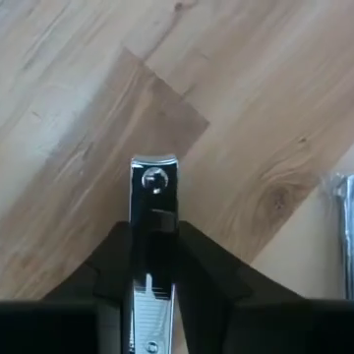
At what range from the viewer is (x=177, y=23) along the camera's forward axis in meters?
0.110

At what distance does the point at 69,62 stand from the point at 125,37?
0.068ft

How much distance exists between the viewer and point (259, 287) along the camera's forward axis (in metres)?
0.066

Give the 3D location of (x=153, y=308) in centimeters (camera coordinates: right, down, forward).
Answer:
(-0.8, 4.2, 10.0)

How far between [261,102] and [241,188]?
0.101ft

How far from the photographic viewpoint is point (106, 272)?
6.7 centimetres

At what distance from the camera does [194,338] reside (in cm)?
8.0

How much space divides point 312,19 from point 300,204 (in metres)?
0.065

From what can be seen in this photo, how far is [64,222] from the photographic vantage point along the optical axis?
104 millimetres

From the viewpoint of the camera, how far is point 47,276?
0.104 m

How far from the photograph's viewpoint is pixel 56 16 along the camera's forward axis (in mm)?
102

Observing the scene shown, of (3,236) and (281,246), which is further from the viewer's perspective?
(281,246)

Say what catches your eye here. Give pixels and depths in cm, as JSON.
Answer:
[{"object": "slim silvery nail clipper", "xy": [153, 197], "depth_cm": 10.2}]

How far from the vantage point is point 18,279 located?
101 millimetres

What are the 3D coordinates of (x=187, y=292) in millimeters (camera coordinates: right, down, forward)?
(2, 30, 84)
